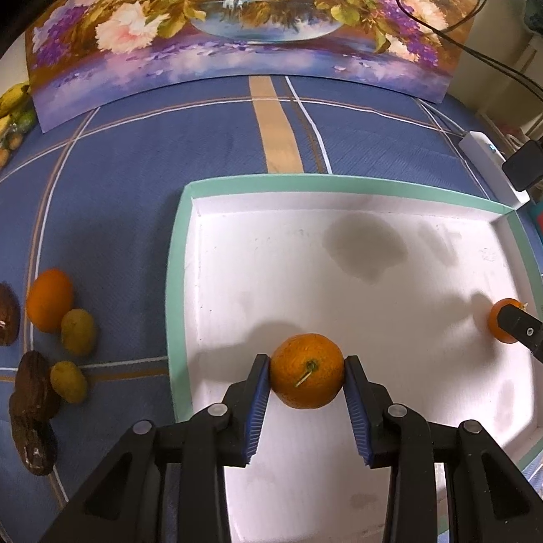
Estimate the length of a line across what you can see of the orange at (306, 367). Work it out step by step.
True size ≈ 3.4 cm
Endpoints: (306, 333), (306, 408)
Size in the image = 408 − 333 = 75 px
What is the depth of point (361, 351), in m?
0.143
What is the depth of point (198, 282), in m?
0.136
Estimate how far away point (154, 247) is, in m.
0.137
